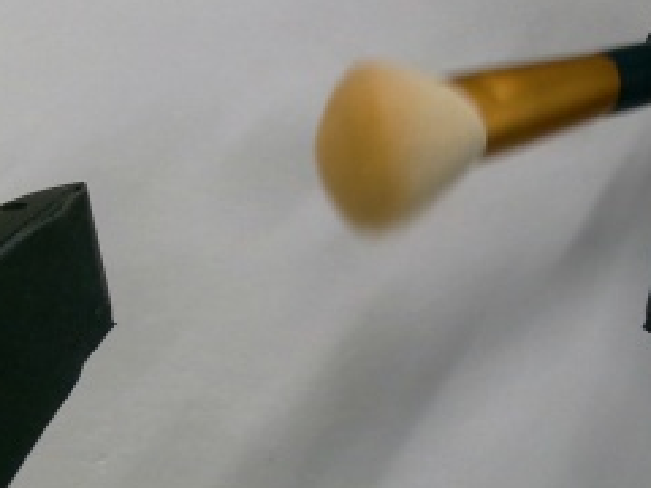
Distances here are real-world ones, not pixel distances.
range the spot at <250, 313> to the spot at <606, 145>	15.6cm
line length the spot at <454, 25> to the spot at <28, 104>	17.6cm
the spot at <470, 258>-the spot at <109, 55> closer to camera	The spot at <470, 258>
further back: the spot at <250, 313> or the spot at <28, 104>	The spot at <28, 104>
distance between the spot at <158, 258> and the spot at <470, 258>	10.6cm
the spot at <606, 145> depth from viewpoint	23.3cm
